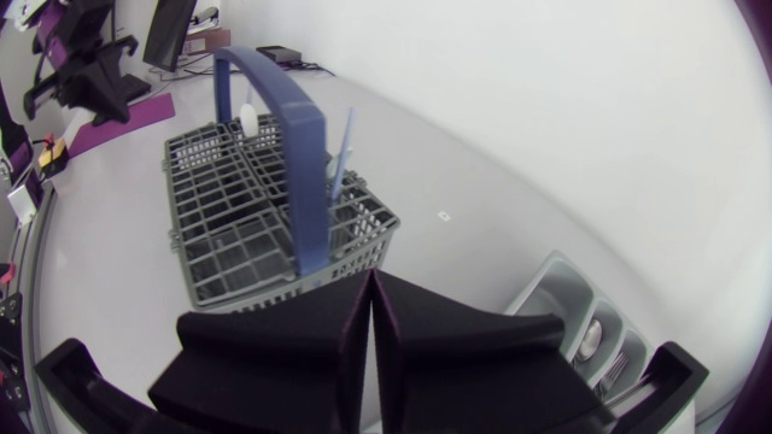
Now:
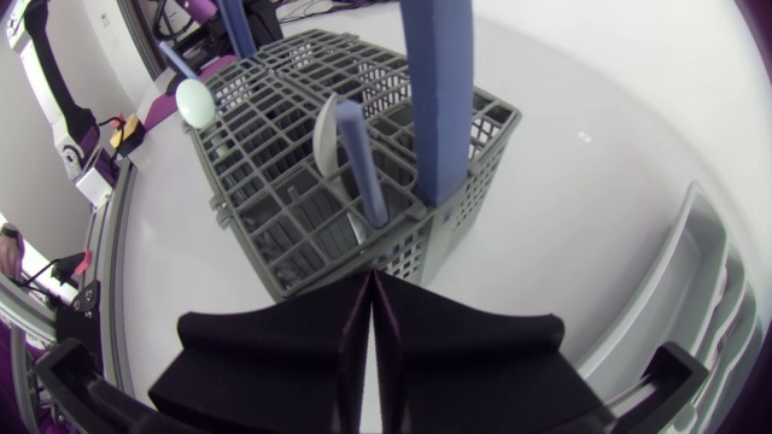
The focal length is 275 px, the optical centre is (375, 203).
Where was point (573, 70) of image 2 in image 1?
[455, 150]
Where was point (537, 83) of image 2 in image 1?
[411, 164]
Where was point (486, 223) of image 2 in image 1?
hidden
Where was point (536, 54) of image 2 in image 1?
[421, 135]
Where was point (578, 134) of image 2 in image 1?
[437, 212]
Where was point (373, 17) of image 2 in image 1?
hidden
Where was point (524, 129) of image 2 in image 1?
hidden
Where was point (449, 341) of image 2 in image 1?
on the gripper
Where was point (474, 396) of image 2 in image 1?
on the gripper
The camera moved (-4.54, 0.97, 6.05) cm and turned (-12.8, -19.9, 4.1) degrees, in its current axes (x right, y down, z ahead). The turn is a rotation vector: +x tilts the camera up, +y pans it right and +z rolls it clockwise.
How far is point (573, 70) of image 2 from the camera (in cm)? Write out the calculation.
Same point in image 1: (455, 150)
Lens distortion: too large to triangulate
Estimated depth ≈ 39.3 cm
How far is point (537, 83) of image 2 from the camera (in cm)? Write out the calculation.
Same point in image 1: (411, 164)
Lens distortion: too large to triangulate
Estimated depth ≈ 36.1 cm
